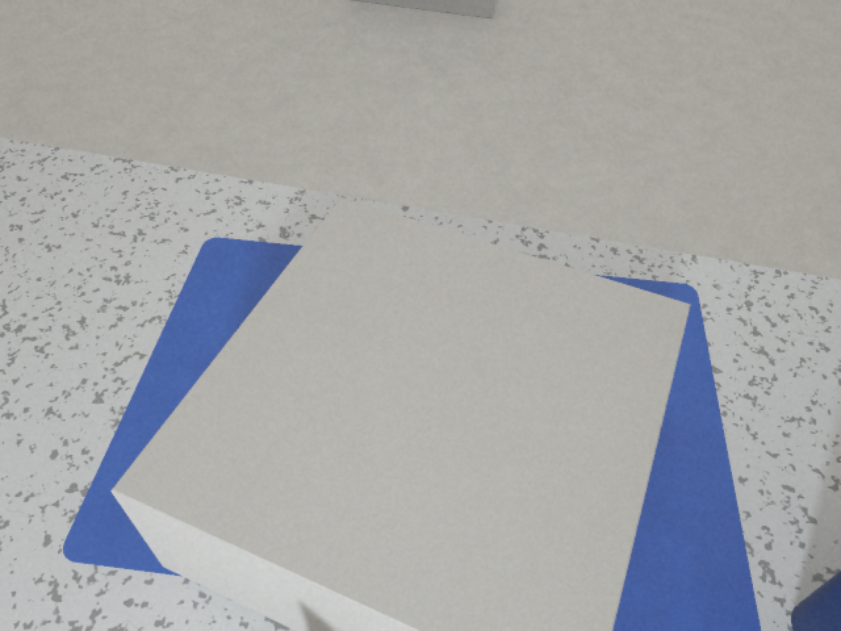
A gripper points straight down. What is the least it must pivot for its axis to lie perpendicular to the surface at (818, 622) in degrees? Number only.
90

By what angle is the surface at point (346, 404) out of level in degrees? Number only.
0

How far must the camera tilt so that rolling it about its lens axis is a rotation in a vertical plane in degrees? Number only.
50

